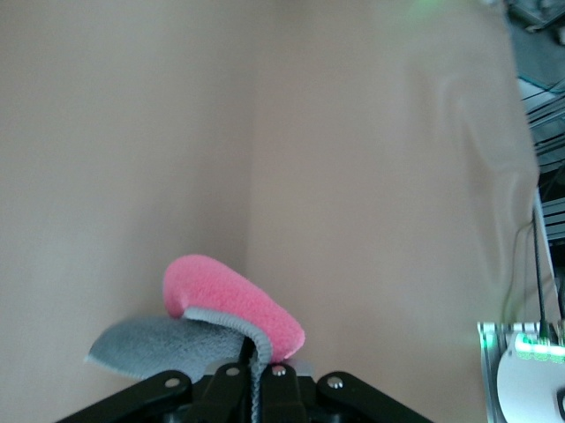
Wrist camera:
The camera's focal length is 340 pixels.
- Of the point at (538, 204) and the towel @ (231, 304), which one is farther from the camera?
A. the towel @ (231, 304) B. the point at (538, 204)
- B.
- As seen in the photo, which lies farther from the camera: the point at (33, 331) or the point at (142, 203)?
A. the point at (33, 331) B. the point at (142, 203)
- B.
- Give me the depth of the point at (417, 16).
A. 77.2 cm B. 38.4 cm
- A.
